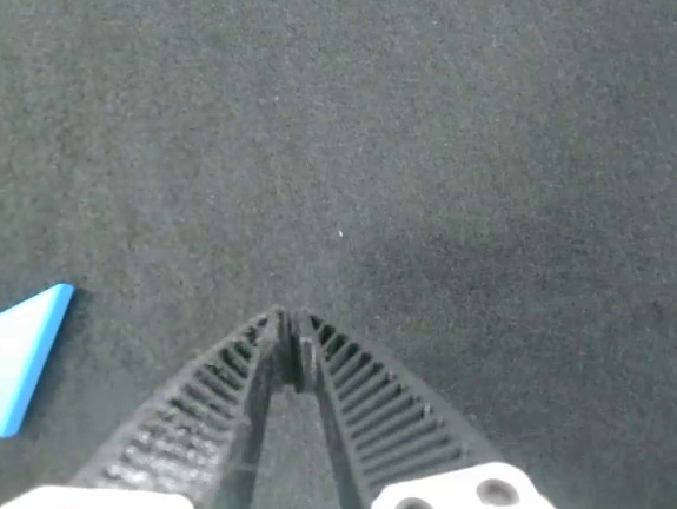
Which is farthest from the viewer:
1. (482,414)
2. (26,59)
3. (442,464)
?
(26,59)

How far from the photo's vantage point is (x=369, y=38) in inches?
6.84

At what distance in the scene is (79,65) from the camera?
17.9 cm

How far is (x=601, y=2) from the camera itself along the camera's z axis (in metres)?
0.171

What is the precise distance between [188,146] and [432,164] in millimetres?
78

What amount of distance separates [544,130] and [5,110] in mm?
176

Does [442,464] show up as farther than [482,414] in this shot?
No

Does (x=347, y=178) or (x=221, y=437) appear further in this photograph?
(x=347, y=178)

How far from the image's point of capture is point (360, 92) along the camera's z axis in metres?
0.172

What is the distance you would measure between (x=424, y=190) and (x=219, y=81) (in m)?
0.076

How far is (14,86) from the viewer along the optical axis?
179mm

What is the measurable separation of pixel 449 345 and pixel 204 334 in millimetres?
75

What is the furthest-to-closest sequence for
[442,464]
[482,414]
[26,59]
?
[26,59] → [482,414] → [442,464]

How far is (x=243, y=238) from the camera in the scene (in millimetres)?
168

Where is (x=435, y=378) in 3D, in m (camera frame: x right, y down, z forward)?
(0.029, 0.037, 0.159)

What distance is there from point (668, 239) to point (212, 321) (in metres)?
0.139

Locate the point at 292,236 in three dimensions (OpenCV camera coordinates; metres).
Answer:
(-0.014, -0.006, 0.167)

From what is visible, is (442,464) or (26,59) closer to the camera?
(442,464)

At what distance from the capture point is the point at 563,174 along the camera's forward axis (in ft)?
0.540

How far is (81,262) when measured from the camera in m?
0.170

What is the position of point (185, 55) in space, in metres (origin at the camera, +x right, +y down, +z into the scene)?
(-0.051, -0.066, 0.177)

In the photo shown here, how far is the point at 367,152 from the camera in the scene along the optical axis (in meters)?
0.169

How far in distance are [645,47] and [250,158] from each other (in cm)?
12.9
